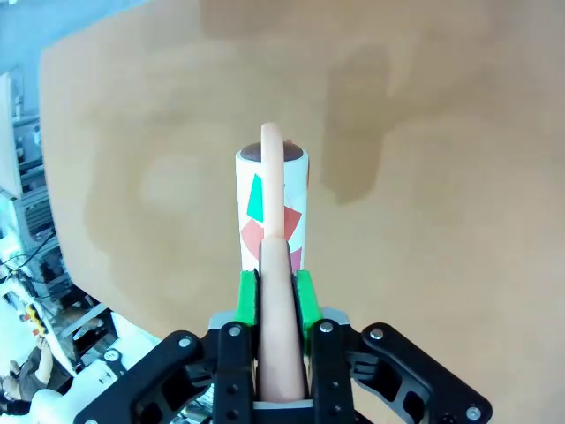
Operator: Which one is closer up, the roller @ (252, 206) or point (542, 256)?
Robot: The roller @ (252, 206)
Operator: How far from the camera would you say point (269, 14) is? Answer in millimeters.
Robot: Approximately 290 mm
Operator: Can you tell how much farther the camera is from point (103, 166) than from point (375, 53)? Answer in millimeters.
Robot: Approximately 247 mm
Operator: Camera-to-point (478, 310) range? Answer in millimeters.
Robot: Approximately 291 mm
Operator: Estimate depth: point (55, 262). Answer in millimeters.
Robot: Approximately 1744 mm
Operator: Distance of point (71, 165) from the lens? Answer in millimeters.
Robot: Approximately 567 mm
Operator: Distance between point (55, 262) and point (478, 310) please
Answer in millimeters.
Robot: Approximately 2273 mm
